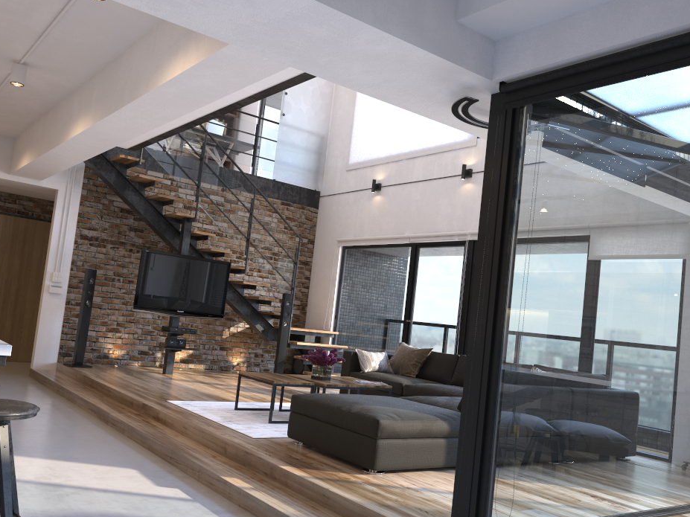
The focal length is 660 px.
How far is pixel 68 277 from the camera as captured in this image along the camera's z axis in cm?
833

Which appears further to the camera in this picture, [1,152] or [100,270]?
[100,270]

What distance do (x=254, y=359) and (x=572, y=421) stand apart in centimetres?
772

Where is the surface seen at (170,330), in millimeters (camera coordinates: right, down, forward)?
(-2123, 880, 7996)

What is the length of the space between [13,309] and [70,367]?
232 cm

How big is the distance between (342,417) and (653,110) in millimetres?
2631

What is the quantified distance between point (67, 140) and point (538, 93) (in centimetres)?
440

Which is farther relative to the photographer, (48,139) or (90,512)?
(48,139)

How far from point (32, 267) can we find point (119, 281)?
190 cm

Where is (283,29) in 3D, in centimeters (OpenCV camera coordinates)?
(-25, -92, 268)

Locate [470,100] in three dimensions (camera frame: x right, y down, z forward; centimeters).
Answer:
(58, -73, 307)

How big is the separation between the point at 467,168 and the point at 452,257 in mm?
1105

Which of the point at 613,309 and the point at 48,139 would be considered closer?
the point at 613,309

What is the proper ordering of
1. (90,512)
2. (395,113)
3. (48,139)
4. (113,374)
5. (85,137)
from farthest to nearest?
(395,113)
(113,374)
(48,139)
(85,137)
(90,512)

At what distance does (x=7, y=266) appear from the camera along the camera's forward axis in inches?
373

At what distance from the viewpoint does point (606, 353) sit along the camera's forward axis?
2530 millimetres

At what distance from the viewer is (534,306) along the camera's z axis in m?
2.82

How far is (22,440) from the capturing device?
4704 millimetres

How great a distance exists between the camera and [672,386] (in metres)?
2.32

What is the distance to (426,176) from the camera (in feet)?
28.7

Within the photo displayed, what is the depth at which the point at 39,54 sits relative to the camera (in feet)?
16.4

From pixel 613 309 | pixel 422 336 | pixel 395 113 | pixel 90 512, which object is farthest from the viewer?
pixel 395 113

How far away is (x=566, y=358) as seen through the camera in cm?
266
